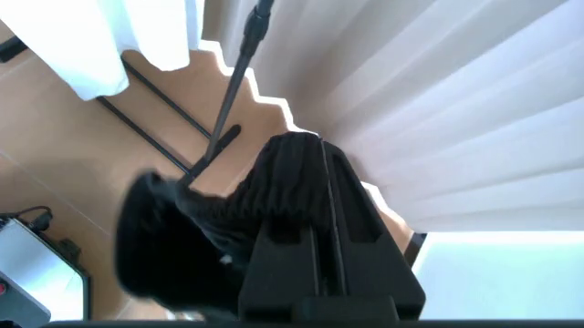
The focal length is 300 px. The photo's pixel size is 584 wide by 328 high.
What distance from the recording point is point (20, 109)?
96.7cm

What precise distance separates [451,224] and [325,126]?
669 mm

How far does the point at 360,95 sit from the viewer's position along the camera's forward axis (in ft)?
3.12

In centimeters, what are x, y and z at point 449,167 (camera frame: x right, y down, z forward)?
(52.3, 0.9, 97.2)

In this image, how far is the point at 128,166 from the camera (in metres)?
1.05

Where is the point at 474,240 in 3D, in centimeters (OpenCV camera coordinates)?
(69.6, 29.2, 111.4)

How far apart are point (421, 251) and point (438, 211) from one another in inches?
8.45

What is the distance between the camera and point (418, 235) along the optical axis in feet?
4.50

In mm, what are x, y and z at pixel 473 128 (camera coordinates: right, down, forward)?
(498, -98, 803)

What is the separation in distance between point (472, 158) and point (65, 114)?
4.421 ft

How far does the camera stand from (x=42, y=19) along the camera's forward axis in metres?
0.55

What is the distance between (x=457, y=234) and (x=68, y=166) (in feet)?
4.84

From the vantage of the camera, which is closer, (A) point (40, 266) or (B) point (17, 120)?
(A) point (40, 266)

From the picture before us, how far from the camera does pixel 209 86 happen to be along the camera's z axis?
1226 mm

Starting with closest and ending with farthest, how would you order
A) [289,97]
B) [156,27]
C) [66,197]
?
[156,27] < [66,197] < [289,97]

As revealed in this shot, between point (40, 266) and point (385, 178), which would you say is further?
point (385, 178)

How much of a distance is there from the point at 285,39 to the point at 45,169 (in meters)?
0.89

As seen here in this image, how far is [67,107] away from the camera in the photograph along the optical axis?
101.7 centimetres

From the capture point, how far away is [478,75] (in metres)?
0.68

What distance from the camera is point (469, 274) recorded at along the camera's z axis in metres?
1.03

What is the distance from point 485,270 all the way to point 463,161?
0.40 metres

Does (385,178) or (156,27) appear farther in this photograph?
(385,178)

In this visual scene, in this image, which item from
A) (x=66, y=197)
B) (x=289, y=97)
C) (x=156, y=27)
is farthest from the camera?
(x=289, y=97)
